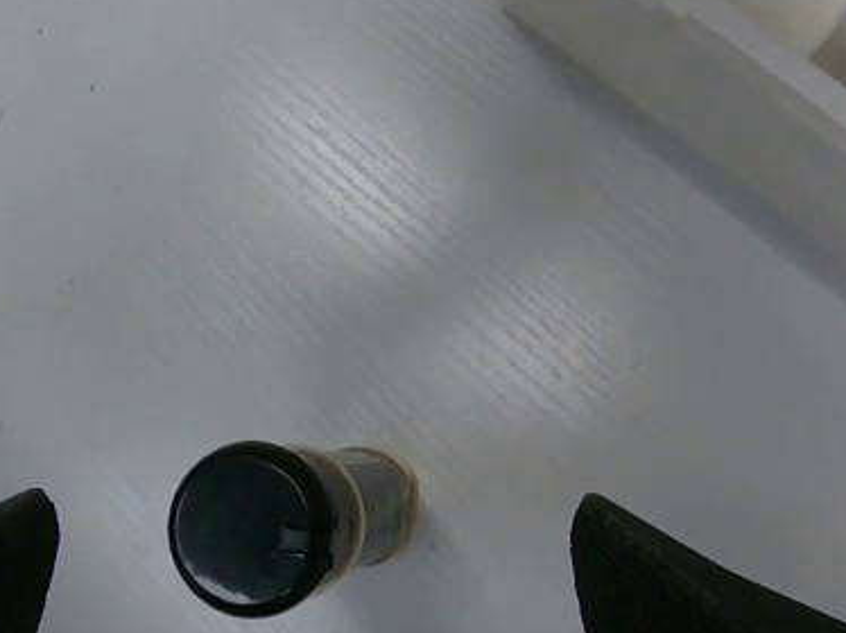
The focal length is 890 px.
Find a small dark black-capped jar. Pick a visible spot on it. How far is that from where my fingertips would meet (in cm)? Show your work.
Where the fingertips would meet: at (310, 510), depth: about 14.9 cm
Small dark black-capped jar: at (272, 521), depth: about 20.1 cm
Ahead = object depth - fingertip depth = 20.1 - 14.9 = 5.2 cm
Right of the fingertips: about -1.1 cm
Down from the fingertips: about 0.9 cm
Distance = sqrt(ahead^2 + right^2 + down^2) = sqrt(5.2^2 + (-1.1)^2 + 0.9^2) = 5.4 cm
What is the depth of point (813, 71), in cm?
18.4
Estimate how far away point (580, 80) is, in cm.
29.0
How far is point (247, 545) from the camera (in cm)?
20.2
